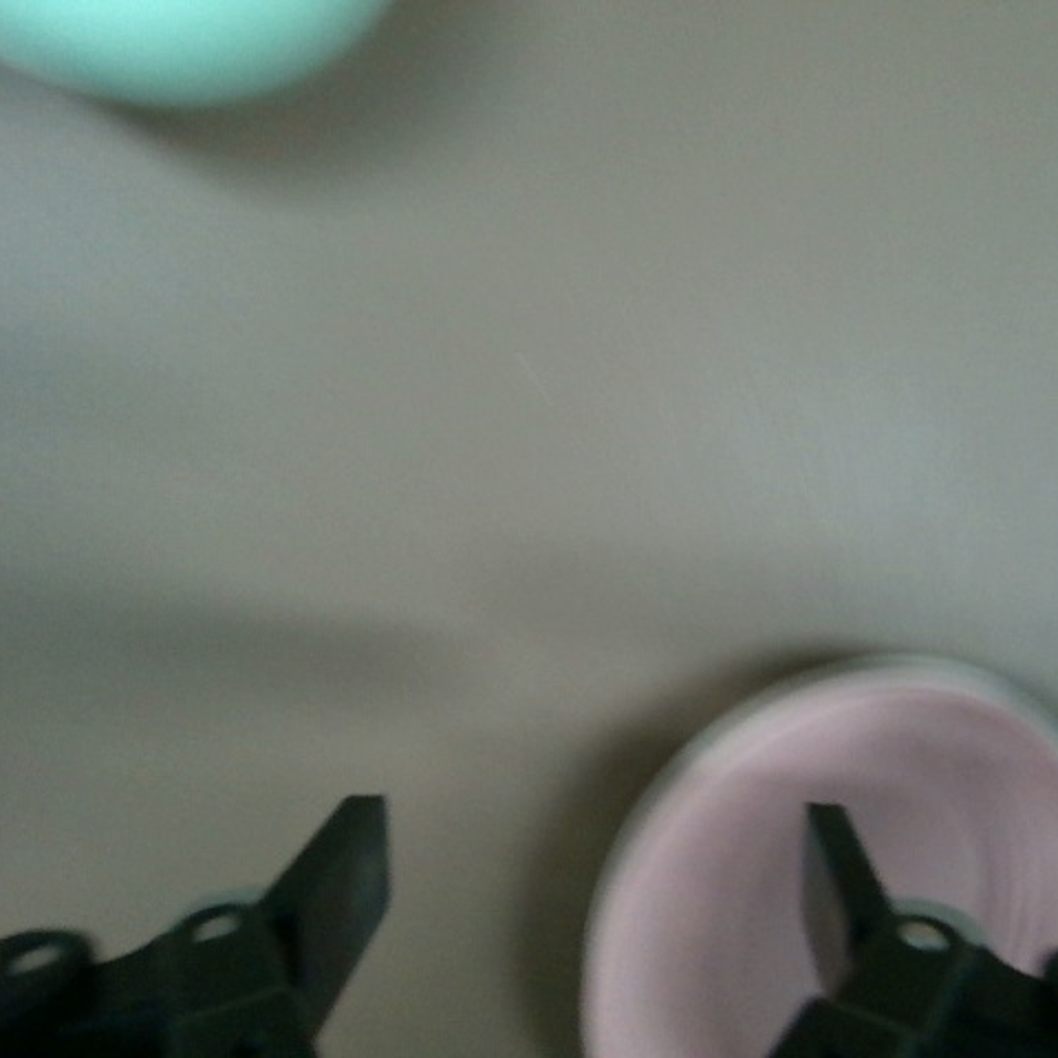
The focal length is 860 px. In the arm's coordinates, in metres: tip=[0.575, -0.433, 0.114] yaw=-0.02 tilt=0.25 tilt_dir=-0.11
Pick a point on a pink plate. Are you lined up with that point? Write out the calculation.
Pink plate: pixel (907, 772)
Spot straight below the gripper: (529, 695)
Gap right in the picture ≈ 0.123 m
Gap up in the picture ≈ -0.032 m
Picture right, in the arm's axes = (cos(yaw), sin(yaw)) = (cos(-0.02), sin(-0.02)) = (1.000, -0.020)
Picture up, in the arm's axes = (-sin(yaw), cos(yaw)) = (0.020, 1.000)
Move = gap right × picture right + gap up × picture up = 0.123 × (1.000, -0.020) + (-0.032) × (0.020, 1.000) = (0.122, -0.034) m
Target = tip + move = (0.575, -0.433) + (0.122, -0.034) = (0.697, -0.467) m
Length of the move = √(0.122² + (-0.034)²) = 0.127 m
Lined up (within 0.02 m)? 0.127 ≥ 0.02, so no
